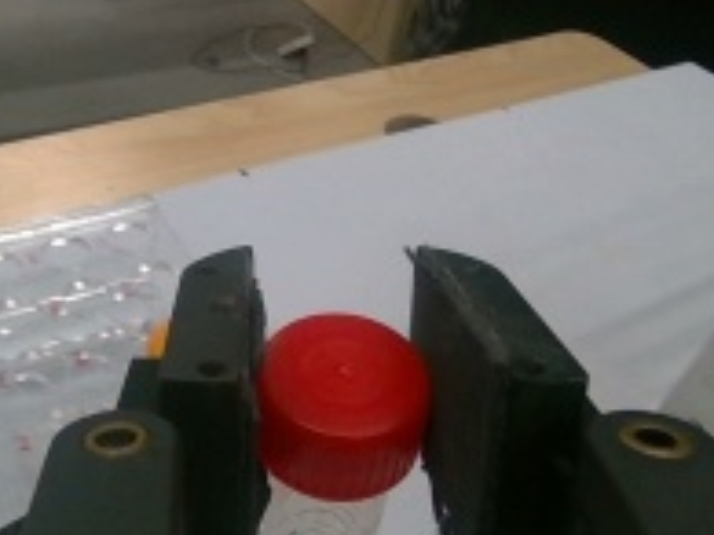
Which would the camera see as farther away: the spot at pixel column 569, row 75 or the spot at pixel column 280, row 386?
Options: the spot at pixel column 569, row 75 | the spot at pixel column 280, row 386
Answer: the spot at pixel column 569, row 75
How far apart are the spot at pixel column 23, row 412 and the red-capped tube located at column 331, row 485 in real space, point to point?
Options: 3.6 cm | 7.3 cm | 14.9 cm | 1.8 cm
Answer: 14.9 cm
Between the spot at pixel column 280, row 386 and the spot at pixel column 514, row 364, how far is it?
Options: 3.0 cm | 7.5 cm | 4.7 cm | 1.9 cm
Answer: 3.0 cm
